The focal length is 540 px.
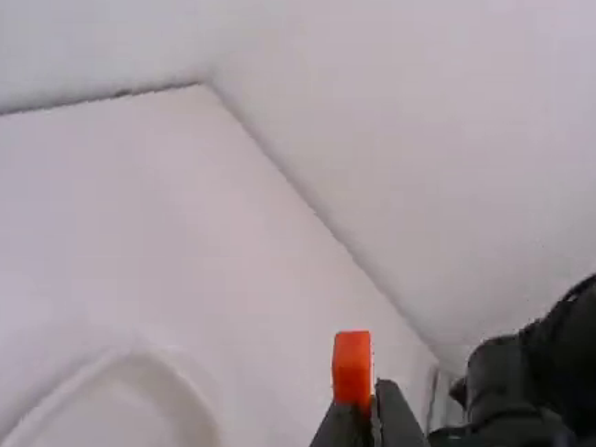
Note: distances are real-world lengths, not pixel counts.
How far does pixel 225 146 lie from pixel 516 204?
1.690 feet

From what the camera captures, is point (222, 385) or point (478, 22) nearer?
point (222, 385)

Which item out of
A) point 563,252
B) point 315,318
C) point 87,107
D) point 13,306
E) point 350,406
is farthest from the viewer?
point 563,252

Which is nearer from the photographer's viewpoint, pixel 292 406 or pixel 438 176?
pixel 292 406

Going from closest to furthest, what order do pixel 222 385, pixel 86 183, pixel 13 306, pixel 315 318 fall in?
1. pixel 13 306
2. pixel 222 385
3. pixel 86 183
4. pixel 315 318

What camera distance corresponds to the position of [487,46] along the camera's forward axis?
2.754 feet

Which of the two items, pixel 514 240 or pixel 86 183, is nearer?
pixel 86 183

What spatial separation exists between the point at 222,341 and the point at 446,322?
527 mm

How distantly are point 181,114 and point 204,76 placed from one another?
0.148 m

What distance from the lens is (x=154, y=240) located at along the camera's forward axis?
0.664 meters

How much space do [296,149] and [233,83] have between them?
169 millimetres

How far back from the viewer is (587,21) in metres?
0.777

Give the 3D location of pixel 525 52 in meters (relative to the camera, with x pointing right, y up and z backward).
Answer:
(0.365, 0.276, -0.824)

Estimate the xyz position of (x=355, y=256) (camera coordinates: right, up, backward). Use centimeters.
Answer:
(11.2, -6.3, -102.8)

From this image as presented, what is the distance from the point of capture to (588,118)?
0.820 metres

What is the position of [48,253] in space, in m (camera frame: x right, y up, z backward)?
(-0.235, -0.029, -0.543)

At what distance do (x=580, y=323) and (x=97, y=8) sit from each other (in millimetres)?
556

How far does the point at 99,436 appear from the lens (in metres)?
0.462

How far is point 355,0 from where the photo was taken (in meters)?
0.889

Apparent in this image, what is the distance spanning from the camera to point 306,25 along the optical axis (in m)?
0.933

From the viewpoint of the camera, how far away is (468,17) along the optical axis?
836mm

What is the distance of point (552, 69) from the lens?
81.7cm

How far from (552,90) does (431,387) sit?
1.820 ft
